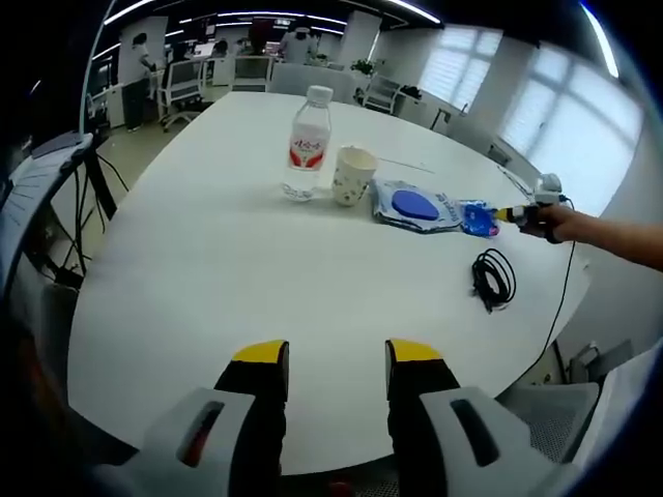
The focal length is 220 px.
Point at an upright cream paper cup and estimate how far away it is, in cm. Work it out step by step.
Position in the image: (352, 175)
Opposite edges: (334, 173), (370, 180)
Span in pixels = √((370 - 334)² + (180 - 173)²) = 37 px
Actual span ≈ 5.5 cm
Distance = focal length · actual span / span in pixels = 220 · 5.5 / 37 = 32.7 cm
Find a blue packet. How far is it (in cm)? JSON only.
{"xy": [479, 217], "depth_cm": 42.9}
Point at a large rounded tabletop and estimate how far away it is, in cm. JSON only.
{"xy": [207, 269], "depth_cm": 22.2}
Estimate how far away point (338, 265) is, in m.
0.277
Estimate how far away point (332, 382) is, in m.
0.182
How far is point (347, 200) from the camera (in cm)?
34.7
